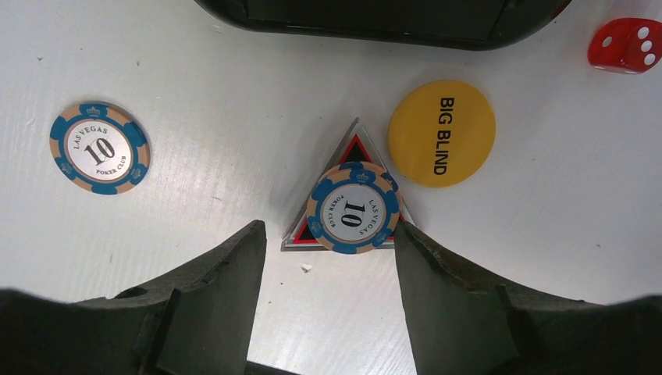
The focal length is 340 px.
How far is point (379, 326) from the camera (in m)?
0.189
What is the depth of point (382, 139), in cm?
15.0
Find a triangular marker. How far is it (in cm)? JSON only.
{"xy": [354, 150], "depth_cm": 14.6}
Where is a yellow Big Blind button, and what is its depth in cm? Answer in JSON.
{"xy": [442, 128], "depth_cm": 14.7}
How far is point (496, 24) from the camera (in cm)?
11.9
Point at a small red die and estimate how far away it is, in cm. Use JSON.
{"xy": [626, 43], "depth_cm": 12.6}
